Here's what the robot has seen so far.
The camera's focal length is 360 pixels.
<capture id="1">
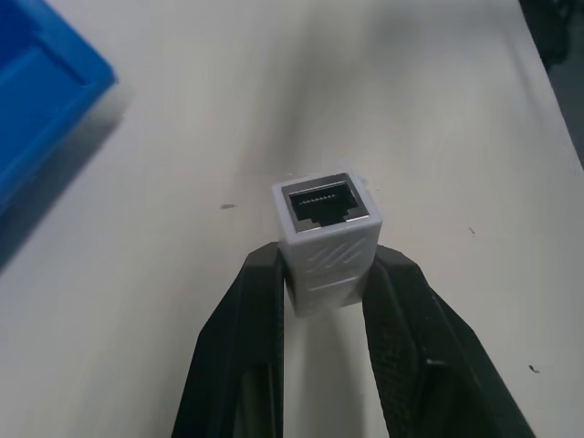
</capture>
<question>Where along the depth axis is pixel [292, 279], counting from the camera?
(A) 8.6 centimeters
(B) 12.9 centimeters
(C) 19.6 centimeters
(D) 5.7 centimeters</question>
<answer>(A) 8.6 centimeters</answer>
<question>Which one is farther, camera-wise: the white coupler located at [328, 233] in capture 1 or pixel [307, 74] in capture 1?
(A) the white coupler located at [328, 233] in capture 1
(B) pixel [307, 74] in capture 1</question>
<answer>(B) pixel [307, 74] in capture 1</answer>
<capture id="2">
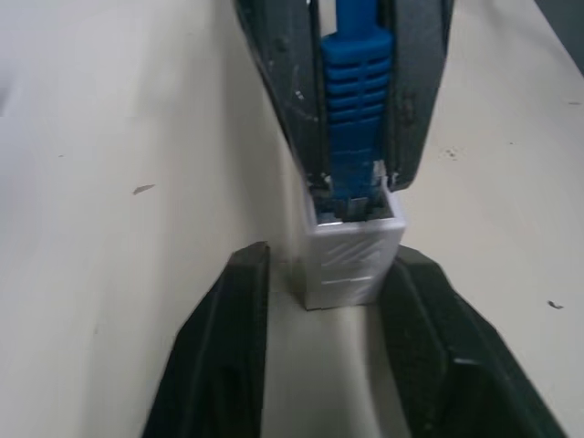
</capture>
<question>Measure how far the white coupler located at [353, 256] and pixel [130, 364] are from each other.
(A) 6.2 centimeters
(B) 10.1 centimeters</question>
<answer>(A) 6.2 centimeters</answer>
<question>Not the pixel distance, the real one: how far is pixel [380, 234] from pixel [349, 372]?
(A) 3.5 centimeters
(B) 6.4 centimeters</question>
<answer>(A) 3.5 centimeters</answer>
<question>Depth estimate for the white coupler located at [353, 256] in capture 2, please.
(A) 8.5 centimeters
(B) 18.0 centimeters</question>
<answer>(A) 8.5 centimeters</answer>
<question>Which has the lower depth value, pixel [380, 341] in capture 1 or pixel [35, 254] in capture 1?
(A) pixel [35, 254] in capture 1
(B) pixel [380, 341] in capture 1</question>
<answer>(B) pixel [380, 341] in capture 1</answer>
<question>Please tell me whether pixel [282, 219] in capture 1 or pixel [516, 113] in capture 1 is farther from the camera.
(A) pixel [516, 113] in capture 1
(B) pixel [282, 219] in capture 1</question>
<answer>(A) pixel [516, 113] in capture 1</answer>
